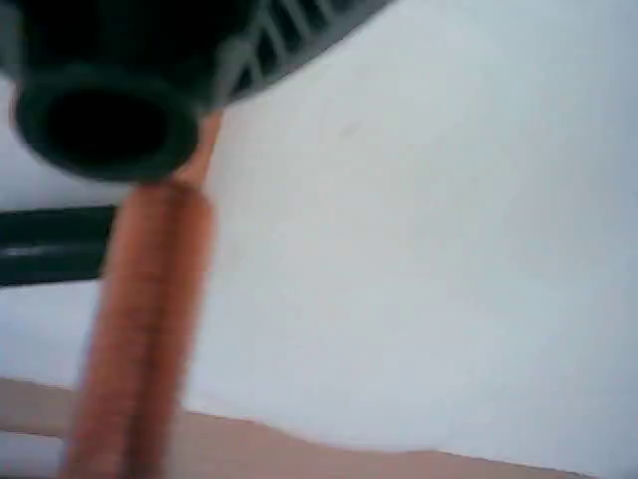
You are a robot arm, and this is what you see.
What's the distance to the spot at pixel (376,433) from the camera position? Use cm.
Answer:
Roughly 18.4 cm.
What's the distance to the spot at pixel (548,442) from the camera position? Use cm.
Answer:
Roughly 17.4 cm.
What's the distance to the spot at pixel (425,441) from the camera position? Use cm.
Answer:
Roughly 18.2 cm.
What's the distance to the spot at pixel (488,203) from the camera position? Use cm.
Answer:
Roughly 15.2 cm.
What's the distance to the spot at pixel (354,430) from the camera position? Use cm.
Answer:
Roughly 18.5 cm.
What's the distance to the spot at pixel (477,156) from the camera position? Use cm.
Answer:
Roughly 14.4 cm.
